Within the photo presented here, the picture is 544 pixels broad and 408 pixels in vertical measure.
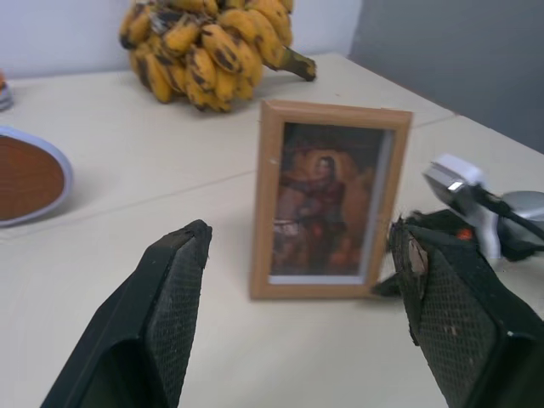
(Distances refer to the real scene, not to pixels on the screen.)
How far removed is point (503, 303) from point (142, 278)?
0.070 meters

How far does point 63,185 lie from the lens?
307 mm

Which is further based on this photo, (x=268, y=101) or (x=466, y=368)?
(x=268, y=101)

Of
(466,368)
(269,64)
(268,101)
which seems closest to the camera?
(466,368)

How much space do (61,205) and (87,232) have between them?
0.162ft

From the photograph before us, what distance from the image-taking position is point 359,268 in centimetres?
28.8

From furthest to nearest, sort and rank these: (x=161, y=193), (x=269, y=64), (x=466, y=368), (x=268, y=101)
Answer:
(x=269, y=64) > (x=161, y=193) > (x=268, y=101) > (x=466, y=368)

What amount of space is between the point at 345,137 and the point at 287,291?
13.4 centimetres

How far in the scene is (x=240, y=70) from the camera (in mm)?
480

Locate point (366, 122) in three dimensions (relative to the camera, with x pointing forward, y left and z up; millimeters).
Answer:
(244, -70, 60)

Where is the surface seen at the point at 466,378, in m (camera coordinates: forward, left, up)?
(0.065, -0.038, -0.034)

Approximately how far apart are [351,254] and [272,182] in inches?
3.73

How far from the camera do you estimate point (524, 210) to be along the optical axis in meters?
0.277

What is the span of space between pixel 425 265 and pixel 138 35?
1.853 ft

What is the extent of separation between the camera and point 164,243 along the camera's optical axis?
8.1 centimetres

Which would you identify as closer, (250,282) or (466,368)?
(466,368)

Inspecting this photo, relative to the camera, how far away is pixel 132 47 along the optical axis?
1.751ft

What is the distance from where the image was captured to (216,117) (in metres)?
0.521

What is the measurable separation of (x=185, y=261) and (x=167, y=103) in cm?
50.6

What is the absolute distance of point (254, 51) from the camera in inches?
20.13

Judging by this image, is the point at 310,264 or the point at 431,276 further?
the point at 310,264

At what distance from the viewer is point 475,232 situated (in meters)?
0.278

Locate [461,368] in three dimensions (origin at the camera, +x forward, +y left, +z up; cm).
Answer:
(6.7, -3.8, -3.3)
